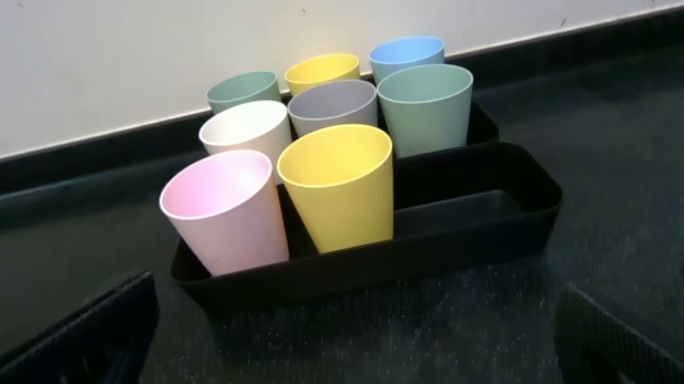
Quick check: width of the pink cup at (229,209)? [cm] 6.6 centimetres.
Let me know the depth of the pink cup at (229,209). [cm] 24.5 centimetres.
